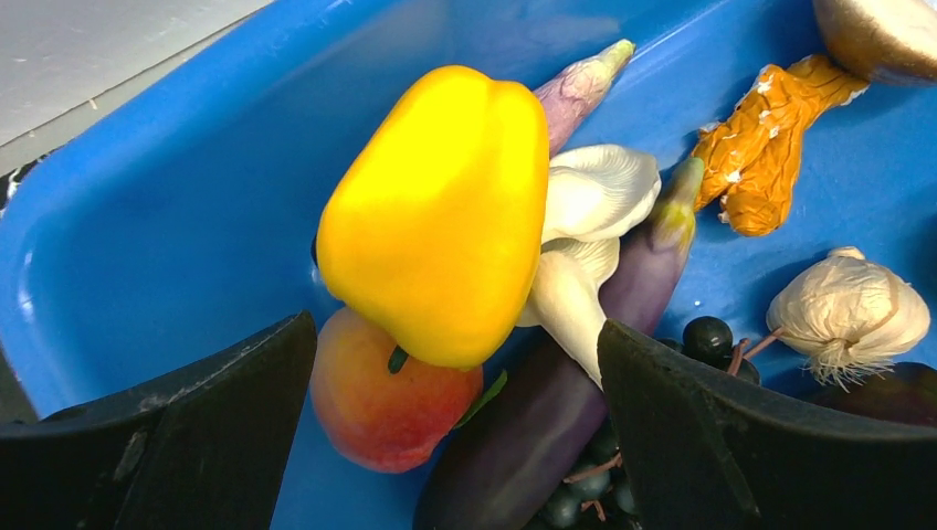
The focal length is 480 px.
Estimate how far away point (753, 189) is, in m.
0.20
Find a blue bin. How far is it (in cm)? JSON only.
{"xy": [157, 226], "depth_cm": 14.7}
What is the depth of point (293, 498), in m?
0.18
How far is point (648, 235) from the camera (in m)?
0.19
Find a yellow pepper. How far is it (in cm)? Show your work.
Position in the image: (428, 240)
Endpoints: (379, 325), (533, 94)
Size in pixels = √((533 − 379)² + (325 − 94)²) = 278 px
Physical size ≈ 8.3 cm
Depth = focal length × physical size ÷ size in pixels = 480 × 8.3 ÷ 278 = 14.3 cm
